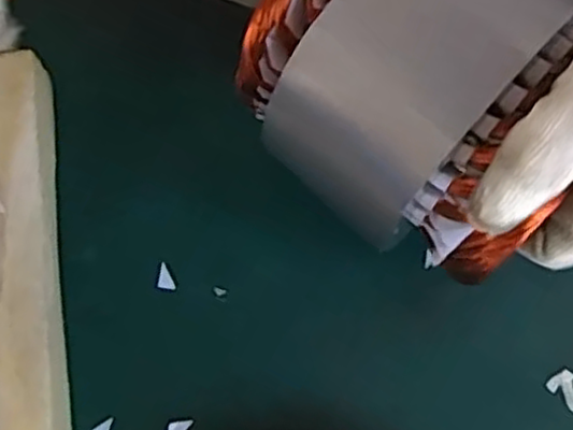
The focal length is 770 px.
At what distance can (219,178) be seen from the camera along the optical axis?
0.413m

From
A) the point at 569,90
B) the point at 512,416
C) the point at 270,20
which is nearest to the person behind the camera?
the point at 569,90

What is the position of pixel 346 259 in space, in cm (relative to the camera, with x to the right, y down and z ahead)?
(3.2, 2.3, 41.0)

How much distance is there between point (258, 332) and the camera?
15.49 inches

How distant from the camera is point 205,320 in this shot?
394mm

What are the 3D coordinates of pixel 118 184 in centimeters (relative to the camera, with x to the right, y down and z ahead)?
(-9.1, -1.7, 40.9)

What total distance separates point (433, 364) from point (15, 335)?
205 mm

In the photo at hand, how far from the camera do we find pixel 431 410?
0.383 meters

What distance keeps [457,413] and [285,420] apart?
0.084m

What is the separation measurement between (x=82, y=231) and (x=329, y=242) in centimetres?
13.1

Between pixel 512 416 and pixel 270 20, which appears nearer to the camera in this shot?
pixel 270 20

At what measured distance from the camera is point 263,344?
0.392 m

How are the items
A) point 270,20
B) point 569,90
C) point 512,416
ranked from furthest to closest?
point 512,416 → point 270,20 → point 569,90

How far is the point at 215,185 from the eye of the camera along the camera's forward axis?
412 mm

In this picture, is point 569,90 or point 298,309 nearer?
point 569,90

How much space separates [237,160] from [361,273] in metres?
0.090

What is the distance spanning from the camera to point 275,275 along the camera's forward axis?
1.318ft

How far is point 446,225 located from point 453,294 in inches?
4.15

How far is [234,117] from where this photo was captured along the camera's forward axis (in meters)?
0.421

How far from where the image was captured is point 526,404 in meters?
0.382

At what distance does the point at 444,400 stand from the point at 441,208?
119 mm

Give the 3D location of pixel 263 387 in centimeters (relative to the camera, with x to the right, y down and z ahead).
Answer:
(-1.1, 8.5, 38.5)
